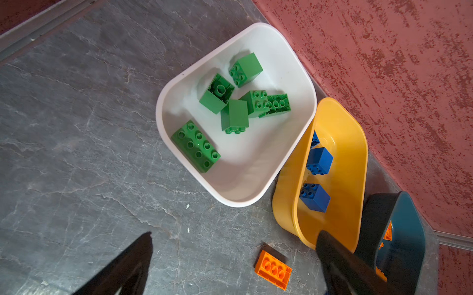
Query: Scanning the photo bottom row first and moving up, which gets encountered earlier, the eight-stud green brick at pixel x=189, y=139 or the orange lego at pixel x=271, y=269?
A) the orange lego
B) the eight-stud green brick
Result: A) the orange lego
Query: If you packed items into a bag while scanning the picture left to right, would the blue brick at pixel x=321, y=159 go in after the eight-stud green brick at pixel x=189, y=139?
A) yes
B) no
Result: A) yes
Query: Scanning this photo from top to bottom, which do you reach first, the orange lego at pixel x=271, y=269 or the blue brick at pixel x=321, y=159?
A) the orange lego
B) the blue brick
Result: B) the blue brick
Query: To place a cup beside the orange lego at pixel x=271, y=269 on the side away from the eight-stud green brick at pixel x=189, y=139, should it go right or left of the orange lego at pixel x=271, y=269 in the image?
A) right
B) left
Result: A) right
